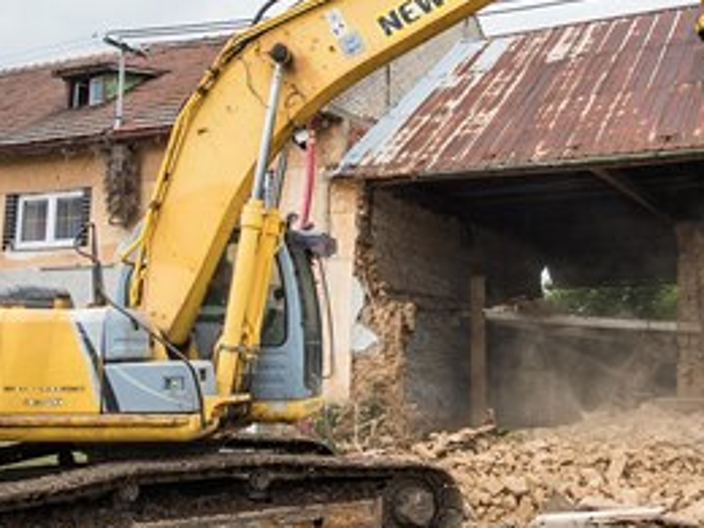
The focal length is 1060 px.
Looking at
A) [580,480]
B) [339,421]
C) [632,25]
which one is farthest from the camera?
[632,25]

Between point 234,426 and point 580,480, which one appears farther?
point 580,480

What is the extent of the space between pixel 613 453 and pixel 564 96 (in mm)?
5797

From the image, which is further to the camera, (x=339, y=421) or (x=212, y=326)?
(x=339, y=421)

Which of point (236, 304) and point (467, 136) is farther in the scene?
point (467, 136)

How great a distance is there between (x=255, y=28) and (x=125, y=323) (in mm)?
2152

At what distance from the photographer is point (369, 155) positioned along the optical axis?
13.3 meters

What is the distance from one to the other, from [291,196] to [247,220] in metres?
7.22

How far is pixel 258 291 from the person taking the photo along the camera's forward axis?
6.84 meters

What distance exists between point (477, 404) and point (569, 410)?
6.83 ft

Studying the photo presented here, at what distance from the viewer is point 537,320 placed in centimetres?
1619

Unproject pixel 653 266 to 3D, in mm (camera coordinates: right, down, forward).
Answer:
(5009, 47, 17280)

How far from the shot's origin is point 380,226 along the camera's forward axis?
1339 centimetres

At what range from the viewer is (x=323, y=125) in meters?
13.9

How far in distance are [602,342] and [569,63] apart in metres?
4.54

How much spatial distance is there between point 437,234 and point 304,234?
24.3 feet

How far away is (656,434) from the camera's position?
10750 mm

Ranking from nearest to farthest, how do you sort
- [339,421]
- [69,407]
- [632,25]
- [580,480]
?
[69,407], [580,480], [339,421], [632,25]

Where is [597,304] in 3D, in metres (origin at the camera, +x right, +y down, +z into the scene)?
(9.01, 1.49, 38.51)

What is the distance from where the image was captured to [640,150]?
11.3 meters

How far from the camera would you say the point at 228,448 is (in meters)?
7.63

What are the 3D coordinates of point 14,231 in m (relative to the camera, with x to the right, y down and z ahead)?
(-5.19, -0.52, 17.03)

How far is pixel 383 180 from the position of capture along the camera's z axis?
13023 mm
